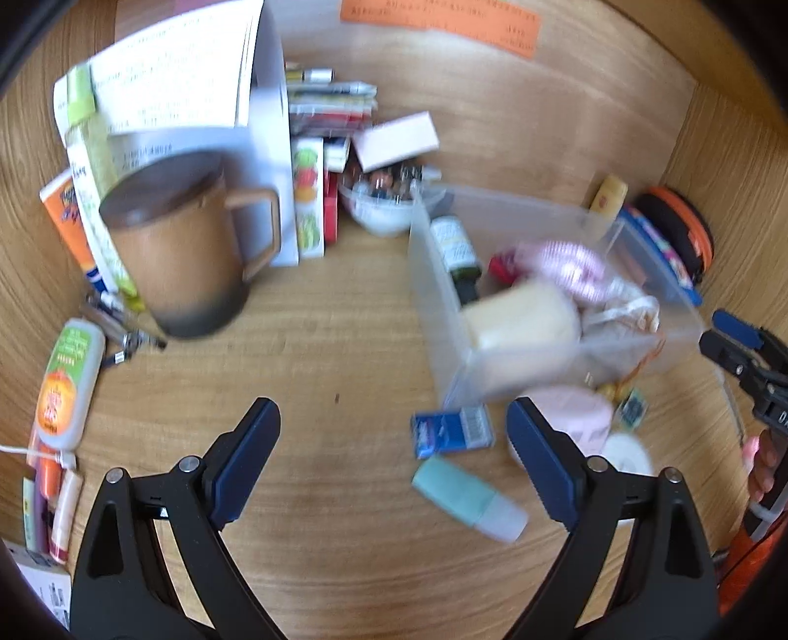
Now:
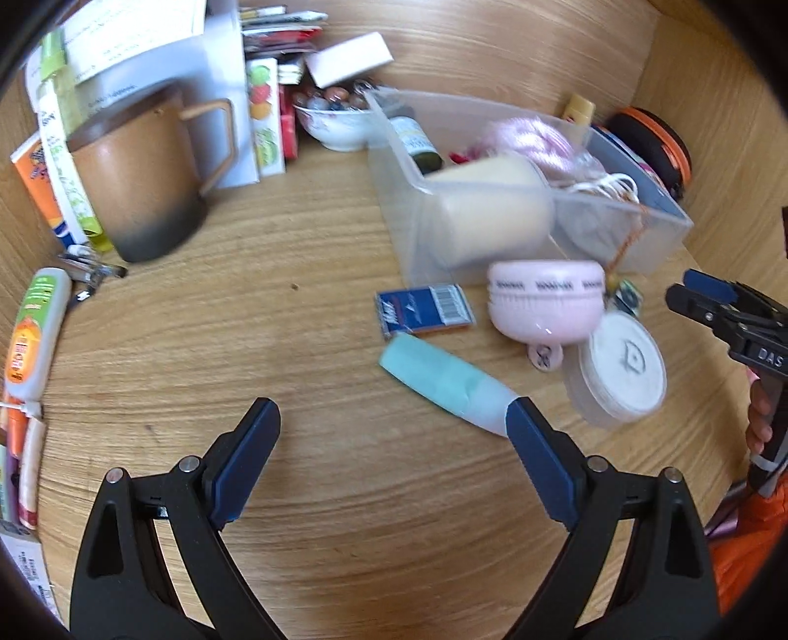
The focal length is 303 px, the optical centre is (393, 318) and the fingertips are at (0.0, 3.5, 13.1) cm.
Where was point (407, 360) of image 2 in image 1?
[434, 480]
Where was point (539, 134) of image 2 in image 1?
[577, 263]
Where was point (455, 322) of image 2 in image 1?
[478, 444]
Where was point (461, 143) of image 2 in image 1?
[500, 244]
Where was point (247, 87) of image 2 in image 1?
[293, 170]
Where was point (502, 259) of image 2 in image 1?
[529, 386]
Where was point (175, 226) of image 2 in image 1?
[217, 312]
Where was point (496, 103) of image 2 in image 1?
[535, 202]
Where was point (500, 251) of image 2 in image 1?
[527, 381]
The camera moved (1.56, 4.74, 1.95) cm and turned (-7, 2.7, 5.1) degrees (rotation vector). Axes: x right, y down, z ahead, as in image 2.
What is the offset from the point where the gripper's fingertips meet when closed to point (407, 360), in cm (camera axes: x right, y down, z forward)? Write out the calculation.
Match in image 1: (434, 480)
Lens distortion: too large to triangulate
Estimated depth ≈ 13.3 cm
Right of the camera = (x - centre x) × depth / focal length = (407 - 393) × 13.3 / 303 = 0.6 cm
Down from the camera = (y - centre y) × depth / focal length = (360 - 318) × 13.3 / 303 = 1.8 cm
Offset = (right, down, depth) - fingertips = (0.6, 1.8, 13.3) - (0.0, 3.5, 13.1) = (0.6, -1.7, 0.2) cm
Is that point where the fingertips would close? maybe
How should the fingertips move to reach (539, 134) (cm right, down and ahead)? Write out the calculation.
Match in image 1: (577, 263)
Lens distortion: too large to triangulate
Estimated depth ≈ 14.8 cm
Right of the camera ≈ 9.1 cm
Down from the camera ≈ -11.5 cm
Offset = (right, down, depth) - fingertips = (9.1, -11.5, 14.8) - (0.0, 3.5, 13.1) = (9.1, -15.0, 1.7) cm
Is that point where the fingertips would close? no
